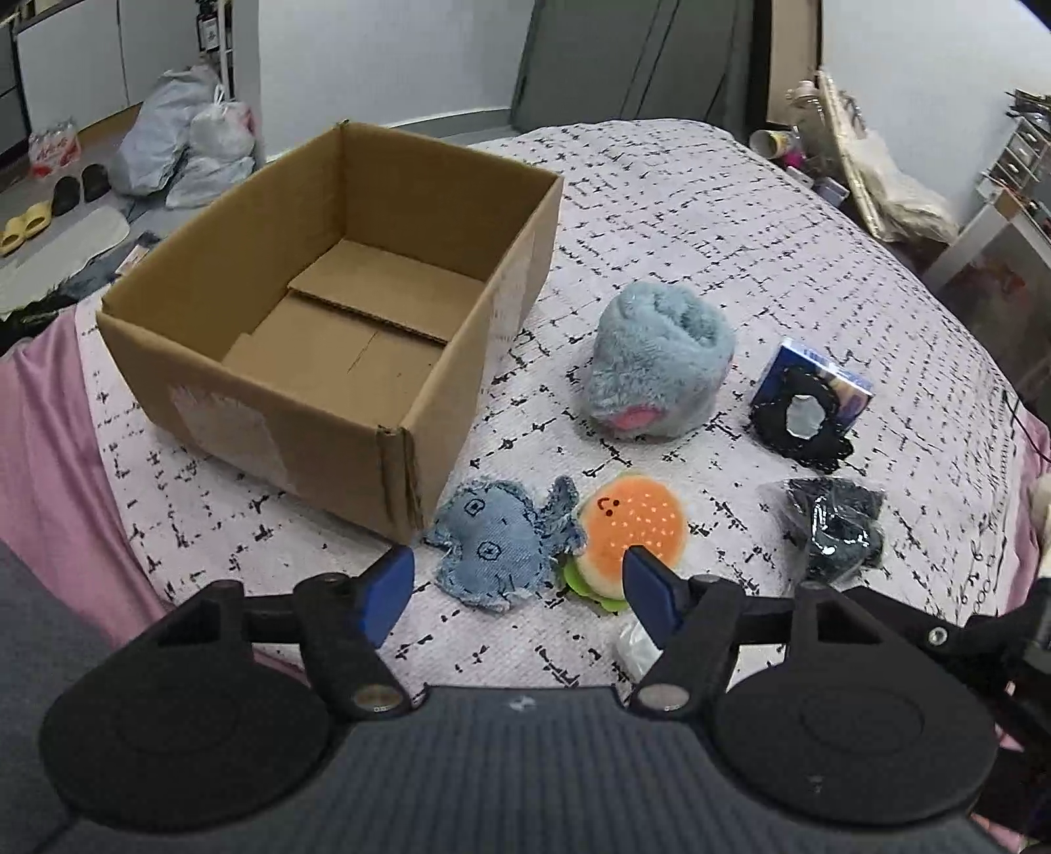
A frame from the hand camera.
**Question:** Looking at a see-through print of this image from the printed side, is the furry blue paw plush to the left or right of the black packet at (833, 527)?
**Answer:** Left

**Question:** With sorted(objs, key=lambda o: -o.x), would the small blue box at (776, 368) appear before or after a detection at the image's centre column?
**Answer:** Before

